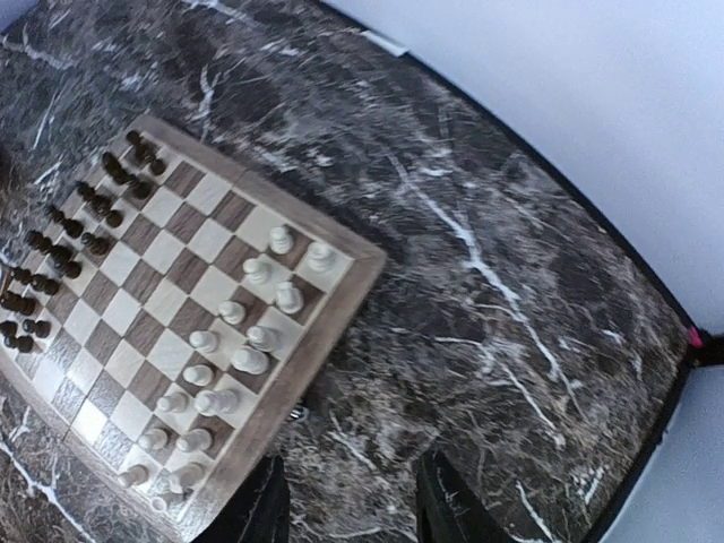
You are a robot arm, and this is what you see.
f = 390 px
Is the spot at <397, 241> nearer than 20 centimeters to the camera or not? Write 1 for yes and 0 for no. 0
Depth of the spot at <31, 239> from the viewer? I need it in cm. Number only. 23.6
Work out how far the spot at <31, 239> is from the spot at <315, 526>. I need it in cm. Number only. 32.7
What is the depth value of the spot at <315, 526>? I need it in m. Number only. 0.270
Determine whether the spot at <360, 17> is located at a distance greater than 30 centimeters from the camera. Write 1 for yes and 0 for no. 1
